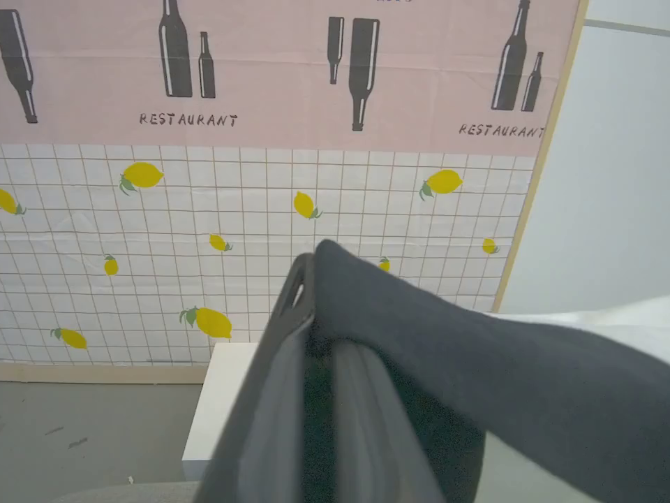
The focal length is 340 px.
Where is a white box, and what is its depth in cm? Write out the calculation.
Position in the image: (217, 412)
Endpoints: (183, 472), (237, 343)
Size in pixels = sqrt((237 - 183)**2 + (472 - 343)**2) = 140 px
Physical size ~ 28.7 cm
Depth = focal length * physical size / size in pixels = 340 * 28.7 / 140 = 69.7 cm
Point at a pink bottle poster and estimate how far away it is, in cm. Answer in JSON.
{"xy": [276, 69], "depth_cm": 58.9}
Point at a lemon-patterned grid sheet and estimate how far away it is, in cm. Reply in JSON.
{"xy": [206, 231], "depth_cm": 70.8}
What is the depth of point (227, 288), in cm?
77.0
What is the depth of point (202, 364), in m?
0.861
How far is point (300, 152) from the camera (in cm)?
65.0
